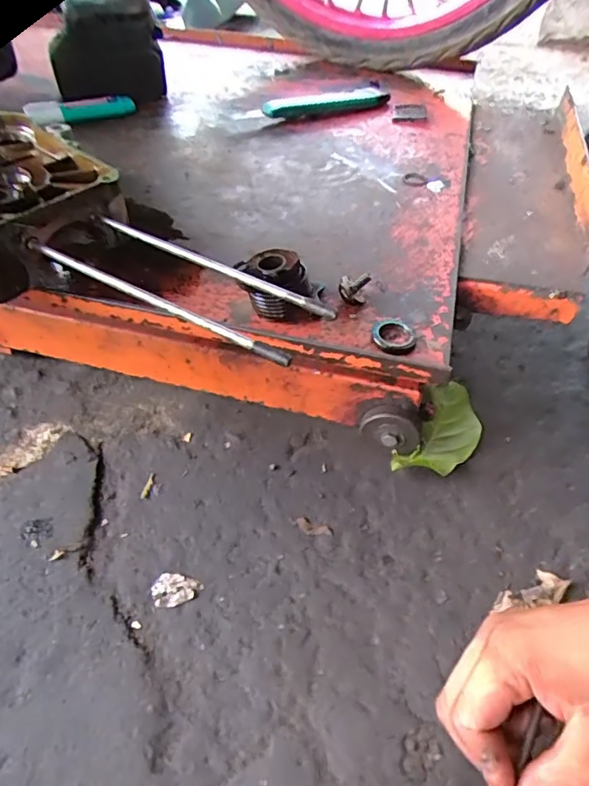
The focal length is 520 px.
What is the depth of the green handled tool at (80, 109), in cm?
51.2
